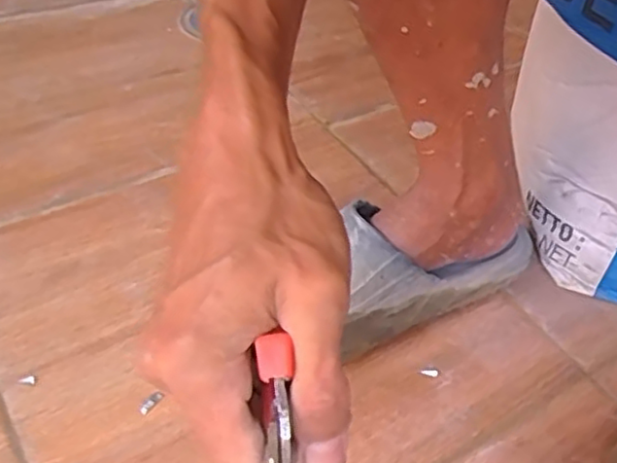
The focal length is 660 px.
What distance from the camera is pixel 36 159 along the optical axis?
2.211 feet

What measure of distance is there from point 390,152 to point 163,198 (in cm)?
24.8

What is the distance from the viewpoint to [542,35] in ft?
1.826

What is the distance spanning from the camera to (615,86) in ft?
1.656

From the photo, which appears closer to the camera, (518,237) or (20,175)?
(518,237)

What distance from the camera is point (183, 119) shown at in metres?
0.755

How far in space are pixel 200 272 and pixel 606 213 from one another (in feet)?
1.392

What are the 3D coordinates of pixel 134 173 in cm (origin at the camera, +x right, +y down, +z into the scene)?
(-17.3, -5.7, 67.6)

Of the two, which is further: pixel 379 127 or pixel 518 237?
pixel 379 127

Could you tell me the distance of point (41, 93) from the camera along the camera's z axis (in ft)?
2.525

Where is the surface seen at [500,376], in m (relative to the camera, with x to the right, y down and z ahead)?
(0.154, 0.116, 0.513)

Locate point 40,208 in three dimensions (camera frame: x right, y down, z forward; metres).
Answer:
(-0.247, -0.020, 0.628)

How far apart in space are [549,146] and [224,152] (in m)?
0.392

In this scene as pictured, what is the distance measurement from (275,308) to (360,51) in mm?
712

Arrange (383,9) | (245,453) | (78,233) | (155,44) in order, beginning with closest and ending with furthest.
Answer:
1. (245,453)
2. (383,9)
3. (78,233)
4. (155,44)

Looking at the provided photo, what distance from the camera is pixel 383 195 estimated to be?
26.53 inches

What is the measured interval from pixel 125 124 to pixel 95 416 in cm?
36.3

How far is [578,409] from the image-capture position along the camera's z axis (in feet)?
1.624

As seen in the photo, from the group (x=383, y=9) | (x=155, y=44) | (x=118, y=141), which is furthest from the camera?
(x=155, y=44)

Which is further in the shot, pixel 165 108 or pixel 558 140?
pixel 165 108

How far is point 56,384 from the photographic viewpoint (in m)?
0.491

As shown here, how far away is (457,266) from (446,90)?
7.37 inches

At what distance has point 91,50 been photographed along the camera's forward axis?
0.845m
